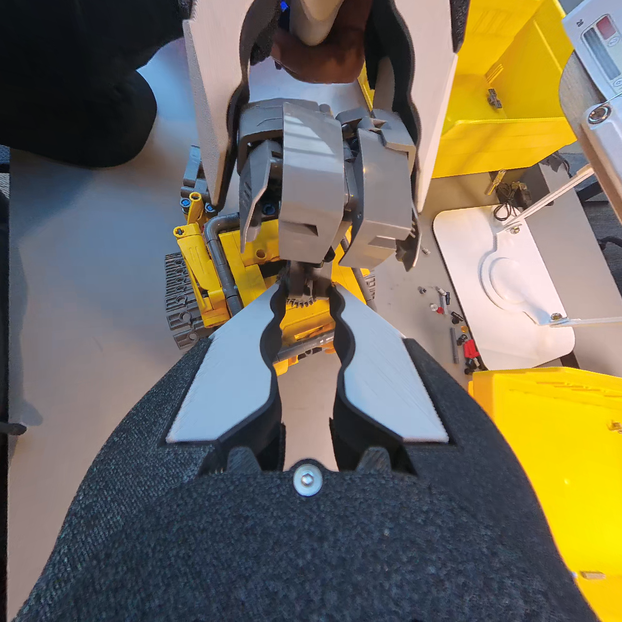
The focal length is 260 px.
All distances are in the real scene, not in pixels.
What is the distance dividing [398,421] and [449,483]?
16 mm

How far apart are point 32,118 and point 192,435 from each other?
0.338m

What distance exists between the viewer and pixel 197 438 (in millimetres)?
63

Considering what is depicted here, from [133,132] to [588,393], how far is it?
0.538 meters

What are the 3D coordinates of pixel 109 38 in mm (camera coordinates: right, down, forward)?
(-148, -201, 192)

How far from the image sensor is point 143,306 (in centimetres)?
23.9

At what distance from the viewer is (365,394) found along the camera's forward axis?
74 millimetres

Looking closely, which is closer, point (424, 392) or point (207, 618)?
point (207, 618)

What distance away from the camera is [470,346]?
1.033 ft

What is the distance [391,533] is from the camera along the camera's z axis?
4.5 centimetres

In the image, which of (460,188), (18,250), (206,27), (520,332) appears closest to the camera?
(206,27)

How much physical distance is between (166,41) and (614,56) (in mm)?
345

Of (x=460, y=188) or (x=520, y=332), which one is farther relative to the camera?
(x=460, y=188)

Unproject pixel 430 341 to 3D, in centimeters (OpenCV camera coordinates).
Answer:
(14.1, 3.6, 30.6)

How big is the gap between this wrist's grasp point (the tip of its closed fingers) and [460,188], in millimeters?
351

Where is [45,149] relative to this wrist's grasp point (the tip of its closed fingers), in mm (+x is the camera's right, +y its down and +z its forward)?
(-243, -134, 86)

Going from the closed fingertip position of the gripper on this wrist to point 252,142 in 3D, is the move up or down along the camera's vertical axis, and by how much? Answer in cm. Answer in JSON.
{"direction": "up", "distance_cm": 5.3}

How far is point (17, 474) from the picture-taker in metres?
0.192

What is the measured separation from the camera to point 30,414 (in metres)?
0.202

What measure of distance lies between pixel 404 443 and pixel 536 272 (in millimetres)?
434

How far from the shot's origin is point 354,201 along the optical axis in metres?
0.104

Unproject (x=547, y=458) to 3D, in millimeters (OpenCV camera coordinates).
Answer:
(276, 173, 306)

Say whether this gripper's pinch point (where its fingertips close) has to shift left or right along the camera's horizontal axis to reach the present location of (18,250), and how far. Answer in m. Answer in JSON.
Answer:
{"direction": "left", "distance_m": 0.251}

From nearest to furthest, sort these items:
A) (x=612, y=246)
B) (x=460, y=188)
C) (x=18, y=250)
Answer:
(x=18, y=250) → (x=460, y=188) → (x=612, y=246)

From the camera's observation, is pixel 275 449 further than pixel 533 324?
No

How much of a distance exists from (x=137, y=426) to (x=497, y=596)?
3.03 inches

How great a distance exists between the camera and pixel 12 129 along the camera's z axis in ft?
0.753
